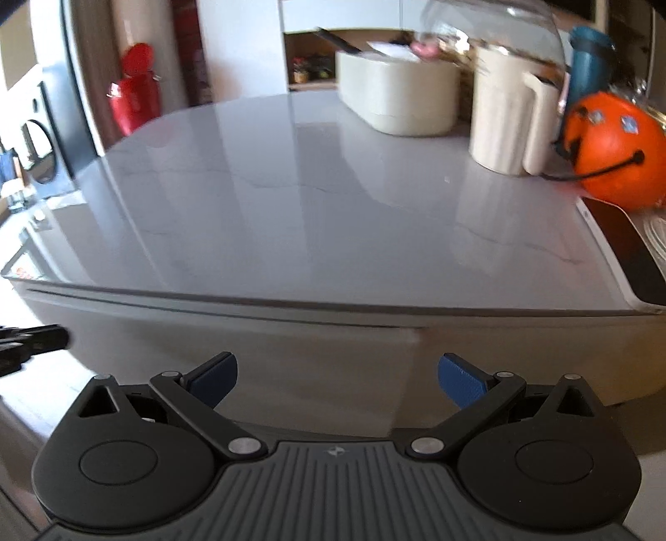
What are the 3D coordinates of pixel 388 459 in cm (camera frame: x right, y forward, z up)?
(1.2, 5.2, -3.5)

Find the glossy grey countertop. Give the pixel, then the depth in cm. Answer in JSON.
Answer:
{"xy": [312, 208], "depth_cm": 24.6}

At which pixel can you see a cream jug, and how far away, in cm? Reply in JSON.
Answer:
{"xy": [508, 112], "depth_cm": 22.1}

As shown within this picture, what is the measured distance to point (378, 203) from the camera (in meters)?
0.245

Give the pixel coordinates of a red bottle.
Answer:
(135, 95)

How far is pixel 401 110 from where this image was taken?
318 mm

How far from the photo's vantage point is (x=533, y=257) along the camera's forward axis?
7.46 inches

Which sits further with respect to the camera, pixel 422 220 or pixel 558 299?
pixel 422 220

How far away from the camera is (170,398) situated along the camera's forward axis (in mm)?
70

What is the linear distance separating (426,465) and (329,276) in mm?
149

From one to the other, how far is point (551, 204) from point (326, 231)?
218 mm

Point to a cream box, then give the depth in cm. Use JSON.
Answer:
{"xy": [396, 95], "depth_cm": 30.7}

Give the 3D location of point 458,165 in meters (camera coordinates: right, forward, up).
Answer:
(0.136, 0.288, 0.120)

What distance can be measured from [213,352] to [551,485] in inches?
8.87

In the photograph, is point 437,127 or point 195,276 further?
point 437,127

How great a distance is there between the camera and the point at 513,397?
2.74 inches

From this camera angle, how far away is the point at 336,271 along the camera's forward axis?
0.194 metres

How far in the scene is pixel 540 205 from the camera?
232 millimetres

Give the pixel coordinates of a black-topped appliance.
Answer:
(624, 257)

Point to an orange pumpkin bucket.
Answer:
[611,149]

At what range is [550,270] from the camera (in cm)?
17.9

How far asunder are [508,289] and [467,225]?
0.065m

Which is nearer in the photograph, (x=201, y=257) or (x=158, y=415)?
(x=158, y=415)
